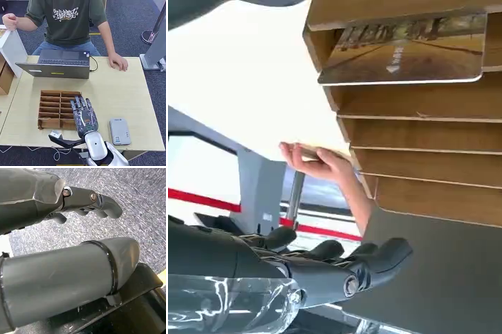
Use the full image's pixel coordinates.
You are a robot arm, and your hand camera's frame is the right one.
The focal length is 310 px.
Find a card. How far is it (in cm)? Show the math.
Pixel: (408, 49)
Endpoints: (332, 50), (483, 46)
Size in pixels = sqrt((483 - 332)^2 + (50 - 46)^2) = 151 px
Physical size ≈ 5.4 cm
Distance from the camera = focal length * physical size / size in pixels = 310 * 5.4 / 151 = 11.1 cm
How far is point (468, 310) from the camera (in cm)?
26.1
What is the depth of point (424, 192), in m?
0.214
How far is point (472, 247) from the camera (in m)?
0.284
